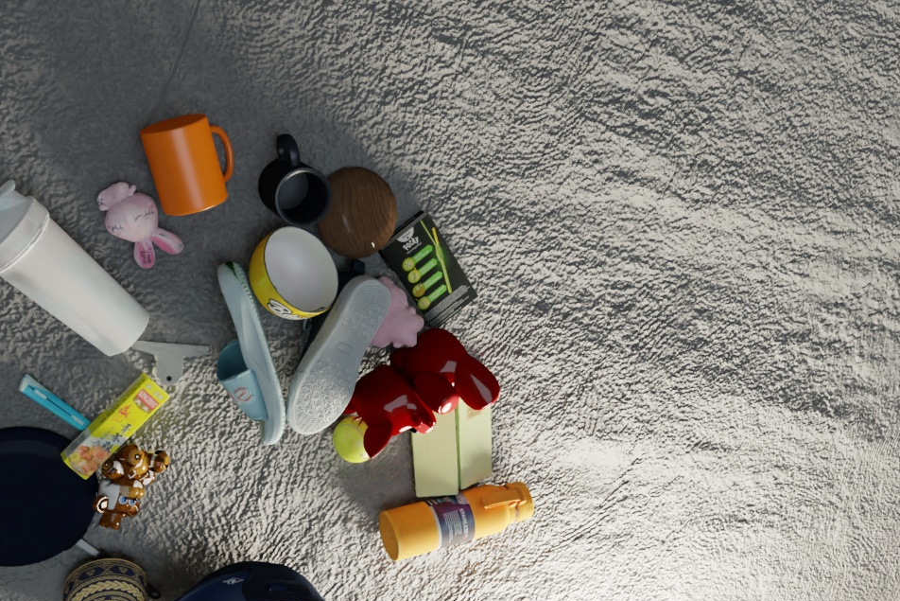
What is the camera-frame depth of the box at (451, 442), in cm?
128.6
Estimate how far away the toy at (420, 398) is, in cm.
116.4
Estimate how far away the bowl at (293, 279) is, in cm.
108.4
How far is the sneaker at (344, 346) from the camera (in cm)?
113.7
